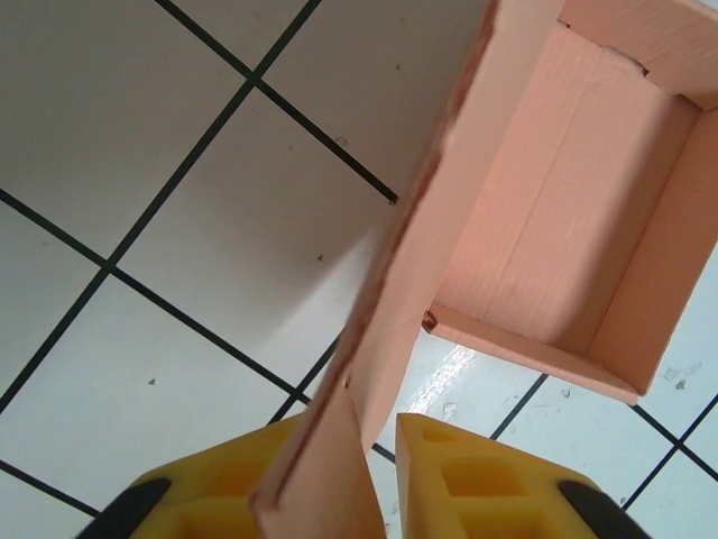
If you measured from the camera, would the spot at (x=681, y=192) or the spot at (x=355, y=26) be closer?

The spot at (x=355, y=26).

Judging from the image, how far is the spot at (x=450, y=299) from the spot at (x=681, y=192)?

Roughly 12.6 centimeters.

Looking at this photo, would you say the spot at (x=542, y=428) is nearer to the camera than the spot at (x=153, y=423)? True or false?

False.

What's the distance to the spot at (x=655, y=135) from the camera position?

Roughly 21.8 centimeters.

